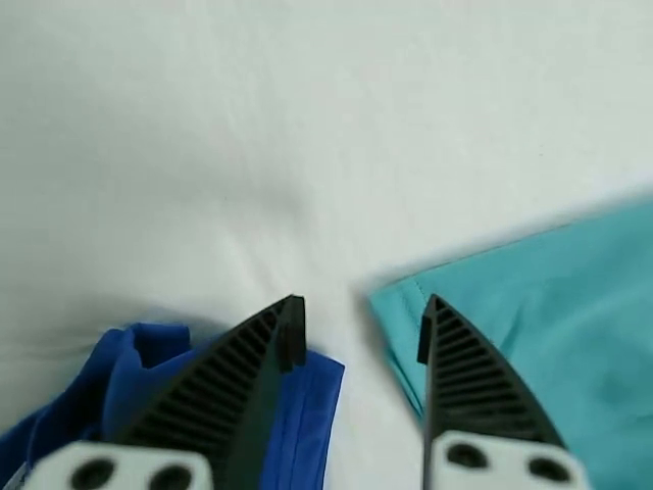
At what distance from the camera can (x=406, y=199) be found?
0.536 ft

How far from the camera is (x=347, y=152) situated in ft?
0.518

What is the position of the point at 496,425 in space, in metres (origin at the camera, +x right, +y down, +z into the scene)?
(0.030, 0.032, 0.081)

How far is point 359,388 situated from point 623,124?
0.449 ft

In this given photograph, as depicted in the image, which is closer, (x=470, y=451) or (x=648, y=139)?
(x=470, y=451)

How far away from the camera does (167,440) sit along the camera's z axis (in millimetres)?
81

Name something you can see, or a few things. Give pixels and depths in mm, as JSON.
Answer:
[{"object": "teal shirt", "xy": [551, 297], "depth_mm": 173}, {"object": "blue shirt", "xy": [132, 368], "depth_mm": 150}]

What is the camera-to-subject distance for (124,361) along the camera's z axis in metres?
0.153

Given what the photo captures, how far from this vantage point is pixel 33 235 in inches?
6.82

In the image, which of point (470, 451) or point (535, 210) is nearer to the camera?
point (470, 451)

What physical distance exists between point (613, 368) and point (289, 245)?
0.451ft

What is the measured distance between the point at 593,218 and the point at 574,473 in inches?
4.58

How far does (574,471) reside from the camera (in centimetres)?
7.0

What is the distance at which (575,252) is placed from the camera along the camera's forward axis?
166 millimetres

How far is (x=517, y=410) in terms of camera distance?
3.34 inches

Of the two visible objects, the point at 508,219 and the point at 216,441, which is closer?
the point at 216,441

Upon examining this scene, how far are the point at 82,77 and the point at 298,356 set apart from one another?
0.379ft

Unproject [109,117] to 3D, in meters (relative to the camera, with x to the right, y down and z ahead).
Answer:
(-0.073, -0.043, 0.157)
